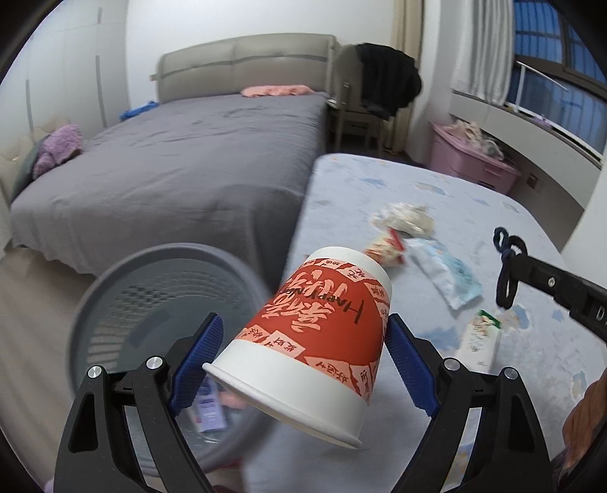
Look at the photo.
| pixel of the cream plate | Not visible. |
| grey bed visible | Yes. |
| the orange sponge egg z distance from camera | No orange sponge egg in this image. |
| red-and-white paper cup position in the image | (323,338) |
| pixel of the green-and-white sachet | (480,339) |
